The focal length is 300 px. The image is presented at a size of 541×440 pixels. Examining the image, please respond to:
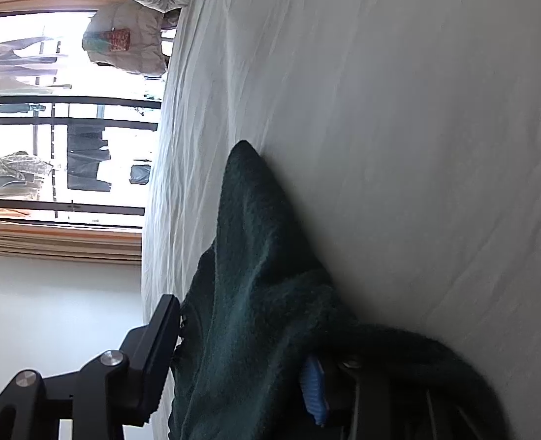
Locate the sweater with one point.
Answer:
(256, 276)

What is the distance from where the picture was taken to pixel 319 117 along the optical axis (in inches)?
7.04

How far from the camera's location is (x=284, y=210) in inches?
6.98

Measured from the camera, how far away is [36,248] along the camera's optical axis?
2.022 m

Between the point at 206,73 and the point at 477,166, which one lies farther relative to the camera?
the point at 206,73

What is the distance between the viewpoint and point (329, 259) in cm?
15.4

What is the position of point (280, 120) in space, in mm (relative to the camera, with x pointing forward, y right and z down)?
(228, 9, -77)

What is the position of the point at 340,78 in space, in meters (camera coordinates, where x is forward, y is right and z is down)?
(0.162, 0.043, -0.082)

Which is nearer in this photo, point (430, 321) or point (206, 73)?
point (430, 321)

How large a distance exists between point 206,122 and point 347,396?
439mm

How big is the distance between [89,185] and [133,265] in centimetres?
89.0

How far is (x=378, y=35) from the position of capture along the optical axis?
0.130m

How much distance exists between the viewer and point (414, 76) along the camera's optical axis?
0.365 ft

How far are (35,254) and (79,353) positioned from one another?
1.137 m

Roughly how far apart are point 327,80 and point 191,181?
35.1cm

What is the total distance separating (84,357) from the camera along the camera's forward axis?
1.474 metres

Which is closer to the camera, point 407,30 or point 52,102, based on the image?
point 407,30

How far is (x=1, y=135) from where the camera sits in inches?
74.99
